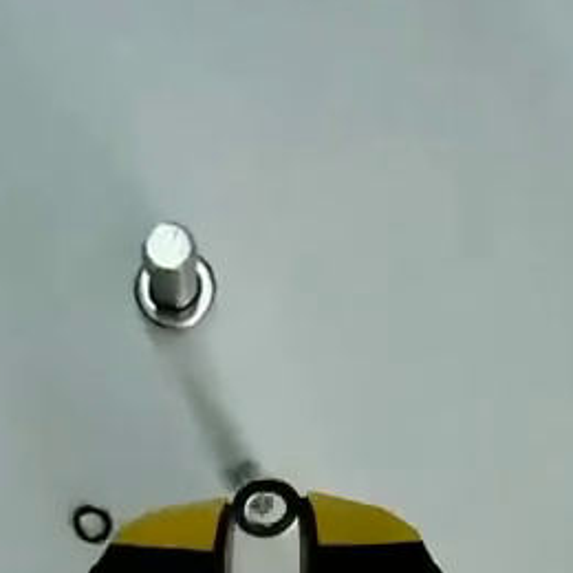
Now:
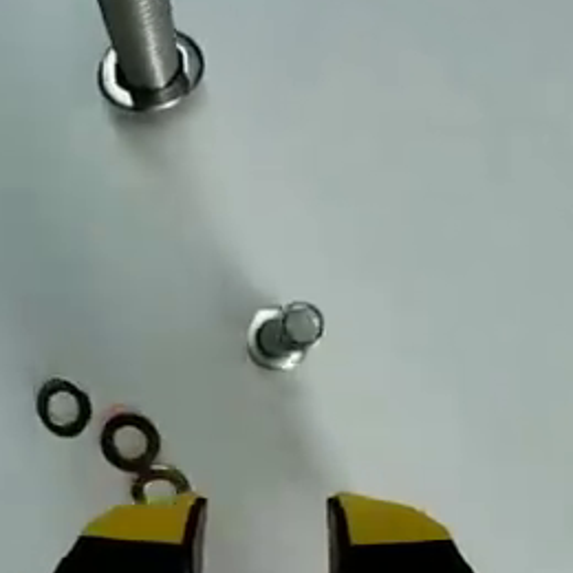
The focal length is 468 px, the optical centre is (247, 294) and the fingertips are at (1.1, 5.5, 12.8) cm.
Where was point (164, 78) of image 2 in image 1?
[186, 300]
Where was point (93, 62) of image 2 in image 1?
[129, 271]
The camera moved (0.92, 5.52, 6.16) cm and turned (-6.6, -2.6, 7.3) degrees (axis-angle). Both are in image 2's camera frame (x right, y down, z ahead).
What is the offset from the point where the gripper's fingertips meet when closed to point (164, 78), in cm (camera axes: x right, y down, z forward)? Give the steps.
In image 1: (186, 300)
Lens distortion: too large to triangulate
Depth by eye ≈ 14.0 cm
Right of the camera ≈ -2.7 cm
Down from the camera ≈ -7.1 cm
Offset = (right, down, depth) - fingertips = (-2.7, -7.1, 14.0) - (1.1, 5.5, 12.8) = (-3.8, -12.6, 1.2) cm
Between the fingers? no
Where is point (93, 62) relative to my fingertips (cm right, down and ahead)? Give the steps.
In image 1: (129, 271)
Lens distortion: too large to triangulate
Depth by eye ≈ 16.2 cm
Right of the camera ≈ -6.1 cm
Down from the camera ≈ -9.2 cm
Offset = (right, down, depth) - fingertips = (-6.1, -9.2, 16.2) - (1.1, 5.5, 12.8) = (-7.2, -14.7, 3.4) cm
Between the fingers? no
